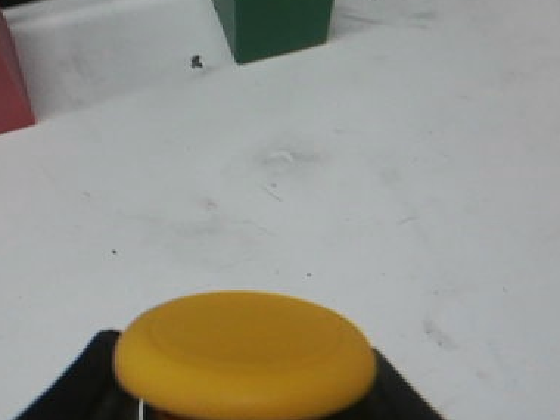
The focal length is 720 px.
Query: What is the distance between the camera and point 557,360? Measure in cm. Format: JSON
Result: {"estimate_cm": 31.0}
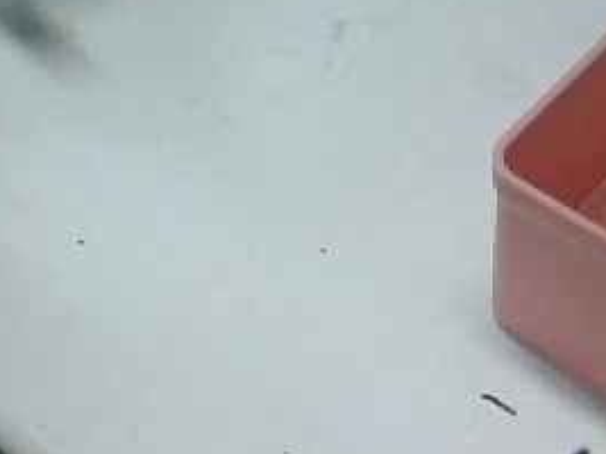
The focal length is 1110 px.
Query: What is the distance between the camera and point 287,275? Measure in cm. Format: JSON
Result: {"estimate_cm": 47.8}
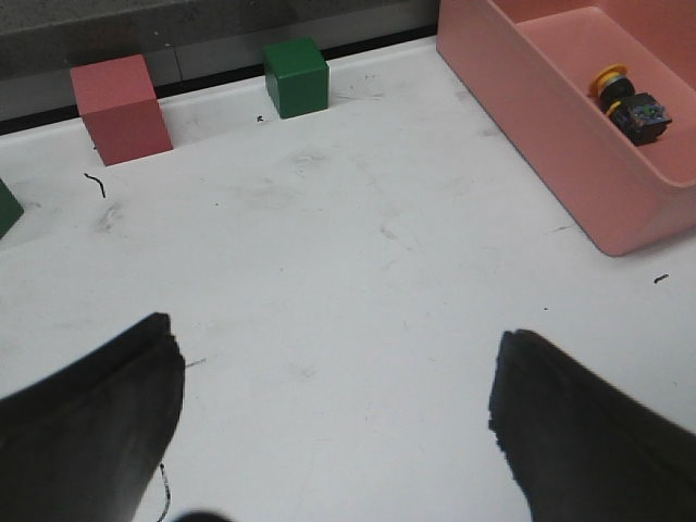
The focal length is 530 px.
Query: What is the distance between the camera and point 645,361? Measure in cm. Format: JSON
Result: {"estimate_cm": 38.3}
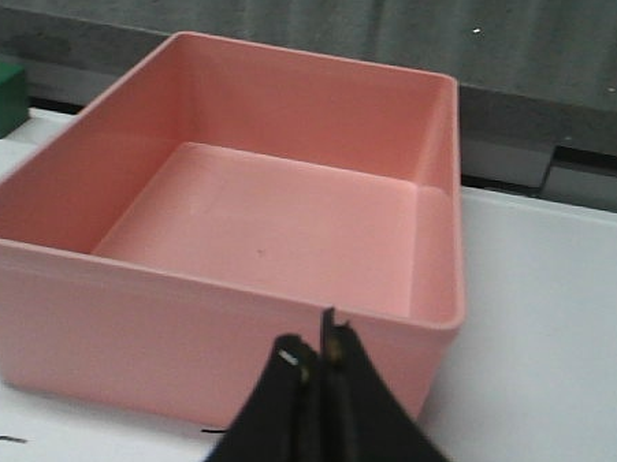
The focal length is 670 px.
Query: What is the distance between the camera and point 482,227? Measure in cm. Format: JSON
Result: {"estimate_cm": 55.5}
